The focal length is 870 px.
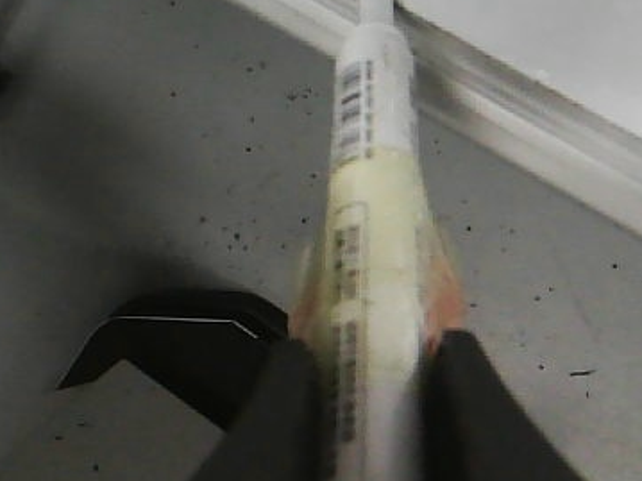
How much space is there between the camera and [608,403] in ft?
3.206

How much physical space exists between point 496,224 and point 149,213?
435 millimetres

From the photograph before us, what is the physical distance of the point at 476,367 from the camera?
104 mm

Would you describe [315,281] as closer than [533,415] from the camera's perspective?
Yes

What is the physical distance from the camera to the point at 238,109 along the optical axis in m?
1.090

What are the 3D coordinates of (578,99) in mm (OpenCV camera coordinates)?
(50, -27, 167)

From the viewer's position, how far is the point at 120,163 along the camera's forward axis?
113.1 cm

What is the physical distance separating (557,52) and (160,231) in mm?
985

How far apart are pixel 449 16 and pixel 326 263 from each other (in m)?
0.071

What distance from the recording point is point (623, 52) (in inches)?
6.08

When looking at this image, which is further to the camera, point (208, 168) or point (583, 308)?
point (208, 168)

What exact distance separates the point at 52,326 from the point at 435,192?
521 mm

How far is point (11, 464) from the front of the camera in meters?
0.714

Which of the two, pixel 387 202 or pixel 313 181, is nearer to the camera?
pixel 387 202

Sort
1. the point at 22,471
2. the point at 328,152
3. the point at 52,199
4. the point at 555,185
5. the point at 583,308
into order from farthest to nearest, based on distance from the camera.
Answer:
the point at 52,199 → the point at 328,152 → the point at 583,308 → the point at 22,471 → the point at 555,185

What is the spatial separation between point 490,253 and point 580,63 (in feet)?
2.824

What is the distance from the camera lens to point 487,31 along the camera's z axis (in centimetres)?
16.8

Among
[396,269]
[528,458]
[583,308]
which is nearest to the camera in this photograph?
[528,458]

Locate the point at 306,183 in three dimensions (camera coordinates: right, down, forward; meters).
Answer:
(-0.017, -0.070, 1.066)

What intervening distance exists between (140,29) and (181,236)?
0.898ft

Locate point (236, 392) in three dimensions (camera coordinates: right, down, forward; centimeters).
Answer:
(-8.7, 15.7, 93.4)

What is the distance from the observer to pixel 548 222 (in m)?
0.992

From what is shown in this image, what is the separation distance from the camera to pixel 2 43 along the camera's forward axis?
46.22 inches
